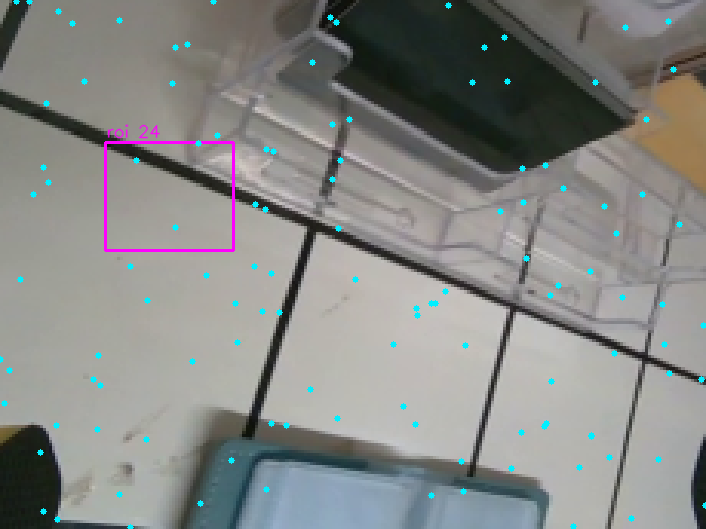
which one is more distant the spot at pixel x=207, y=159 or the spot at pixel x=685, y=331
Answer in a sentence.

That's the spot at pixel x=685, y=331.

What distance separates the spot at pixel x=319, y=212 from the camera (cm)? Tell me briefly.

Roughly 21.4cm.

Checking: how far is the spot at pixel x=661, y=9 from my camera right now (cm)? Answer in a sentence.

I'd estimate 17.8cm.

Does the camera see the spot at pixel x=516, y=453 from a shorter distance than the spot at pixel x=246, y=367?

nope

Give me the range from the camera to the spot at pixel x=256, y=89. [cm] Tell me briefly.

18.2cm or so.

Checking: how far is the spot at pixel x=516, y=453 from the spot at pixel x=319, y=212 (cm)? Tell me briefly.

13.7cm

